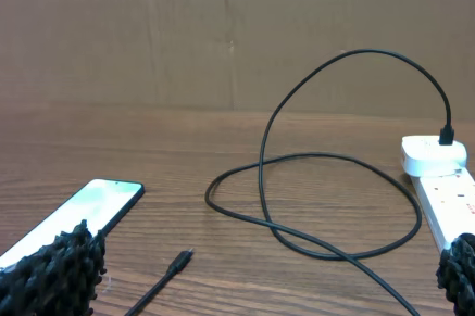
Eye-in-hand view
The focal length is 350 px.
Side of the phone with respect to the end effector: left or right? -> Measured against the claw, the phone lies left.
